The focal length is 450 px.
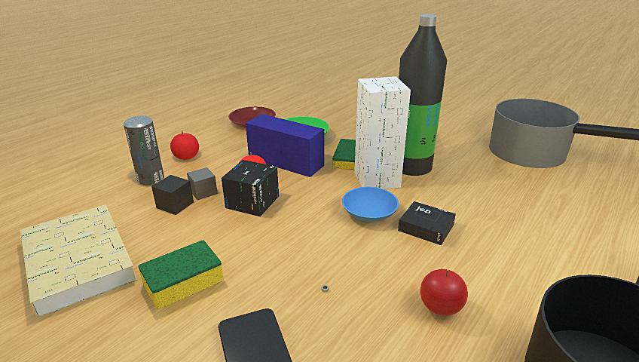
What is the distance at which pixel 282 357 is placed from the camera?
0.548 meters

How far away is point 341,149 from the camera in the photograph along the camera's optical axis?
3.259 feet

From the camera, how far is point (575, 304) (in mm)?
564

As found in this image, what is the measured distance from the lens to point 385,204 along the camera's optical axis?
2.740 feet

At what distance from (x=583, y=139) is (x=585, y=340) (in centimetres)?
67.1

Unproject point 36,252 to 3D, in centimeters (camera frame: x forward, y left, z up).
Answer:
(69.0, 43.3, -10.9)

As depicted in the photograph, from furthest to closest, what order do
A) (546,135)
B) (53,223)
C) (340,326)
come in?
(546,135) → (53,223) → (340,326)

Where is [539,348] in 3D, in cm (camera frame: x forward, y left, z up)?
(49.2, -24.0, -18.3)

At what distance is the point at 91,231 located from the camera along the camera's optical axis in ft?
2.412

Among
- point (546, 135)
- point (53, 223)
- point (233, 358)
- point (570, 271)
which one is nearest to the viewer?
point (233, 358)

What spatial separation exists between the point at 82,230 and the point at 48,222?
0.070 m

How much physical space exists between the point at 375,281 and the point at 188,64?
1.268 m

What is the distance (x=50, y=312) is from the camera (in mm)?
622

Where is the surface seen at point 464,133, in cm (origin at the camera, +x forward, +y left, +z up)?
(112.0, -36.0, 11.7)

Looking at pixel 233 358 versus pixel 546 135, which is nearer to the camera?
pixel 233 358

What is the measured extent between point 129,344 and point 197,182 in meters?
0.342

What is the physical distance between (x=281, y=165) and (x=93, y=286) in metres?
0.443

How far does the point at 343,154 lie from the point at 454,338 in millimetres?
488

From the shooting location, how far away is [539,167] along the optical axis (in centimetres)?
96.7

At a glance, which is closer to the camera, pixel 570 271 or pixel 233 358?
pixel 233 358

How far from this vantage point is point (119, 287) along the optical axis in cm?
66.4

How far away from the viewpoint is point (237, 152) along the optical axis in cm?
103.8

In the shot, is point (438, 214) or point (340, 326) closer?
point (340, 326)
